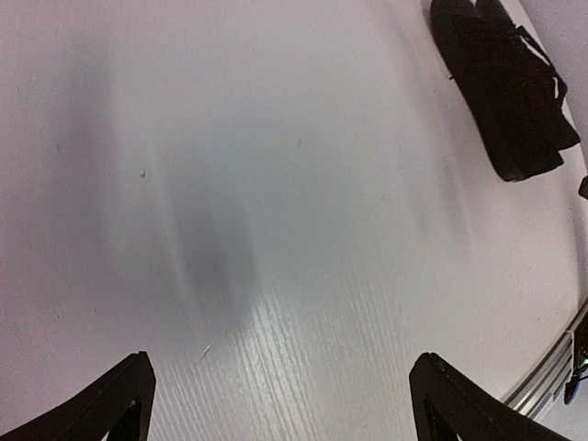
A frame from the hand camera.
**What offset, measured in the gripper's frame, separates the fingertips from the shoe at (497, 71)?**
25.1 cm to the right, 11.8 cm up, 27.2 cm forward

